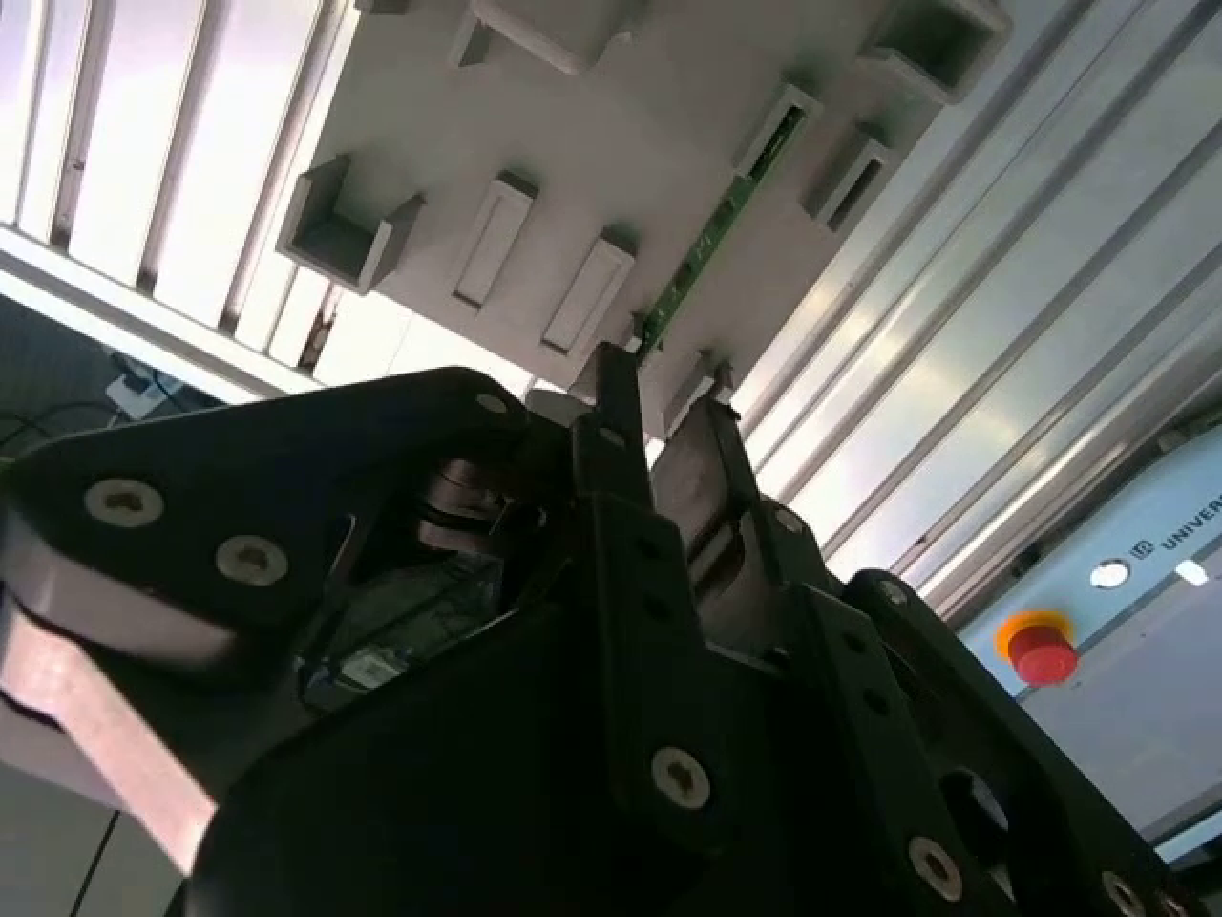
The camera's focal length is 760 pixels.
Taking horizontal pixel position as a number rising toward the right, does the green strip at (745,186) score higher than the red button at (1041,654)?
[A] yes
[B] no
[B]
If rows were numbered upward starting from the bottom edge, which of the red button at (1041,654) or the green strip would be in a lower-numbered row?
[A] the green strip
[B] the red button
[B]
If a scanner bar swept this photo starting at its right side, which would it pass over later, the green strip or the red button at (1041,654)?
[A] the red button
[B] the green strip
[B]
